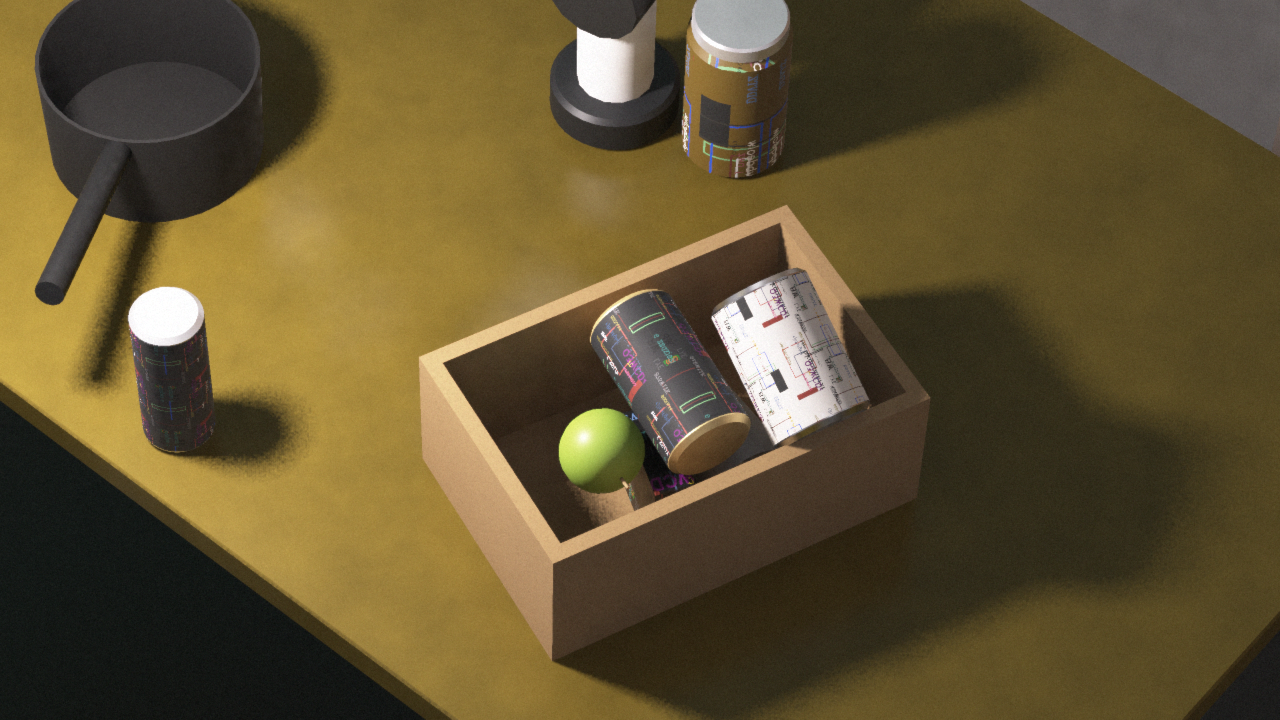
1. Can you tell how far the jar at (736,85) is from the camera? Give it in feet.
9.3 ft
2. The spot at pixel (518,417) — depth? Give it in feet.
9.1 ft
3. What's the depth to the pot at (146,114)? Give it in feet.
9.7 ft
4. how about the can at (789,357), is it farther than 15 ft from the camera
nope
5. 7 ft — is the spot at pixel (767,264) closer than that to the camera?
nope
